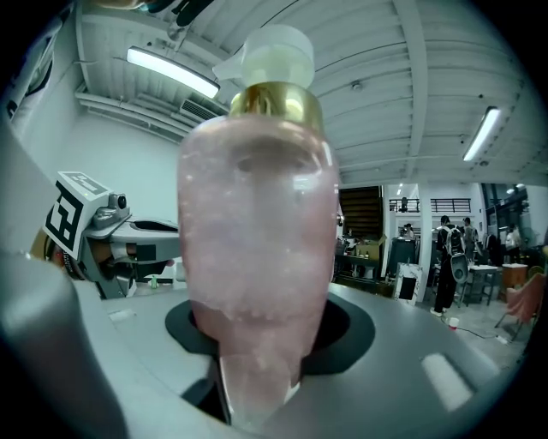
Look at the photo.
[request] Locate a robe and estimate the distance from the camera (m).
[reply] Can't see any robe.
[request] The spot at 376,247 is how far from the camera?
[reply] About 2.40 metres.
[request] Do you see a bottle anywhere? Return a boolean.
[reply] True
